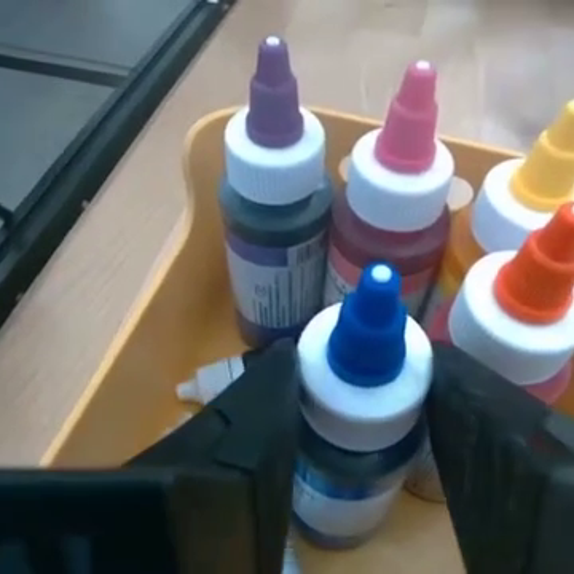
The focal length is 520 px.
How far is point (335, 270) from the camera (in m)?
0.156
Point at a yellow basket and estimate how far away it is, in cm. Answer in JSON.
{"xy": [179, 334], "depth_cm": 17.6}
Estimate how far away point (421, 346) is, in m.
0.098
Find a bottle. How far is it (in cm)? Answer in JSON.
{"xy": [278, 184], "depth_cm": 13.4}
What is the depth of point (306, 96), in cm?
31.1
